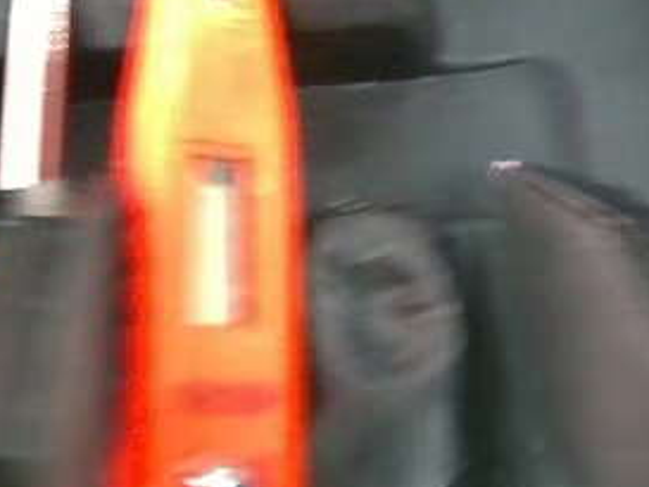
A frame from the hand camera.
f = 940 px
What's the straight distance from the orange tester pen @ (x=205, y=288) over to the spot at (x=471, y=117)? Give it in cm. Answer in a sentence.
The vector from the orange tester pen @ (x=205, y=288) to the spot at (x=471, y=117) has a length of 4.0 centimetres.
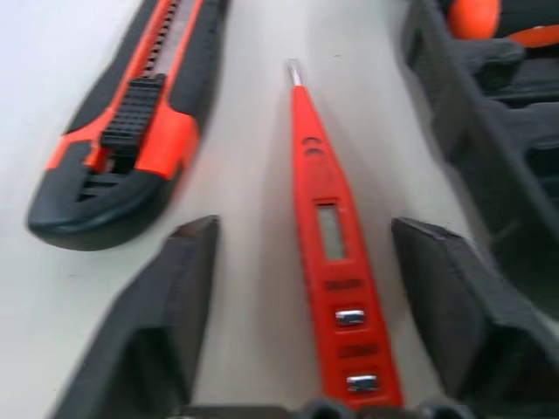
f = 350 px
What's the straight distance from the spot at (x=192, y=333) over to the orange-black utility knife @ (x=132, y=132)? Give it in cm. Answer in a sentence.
The vector from the spot at (x=192, y=333) to the orange-black utility knife @ (x=132, y=132) has a length of 5.9 centimetres.
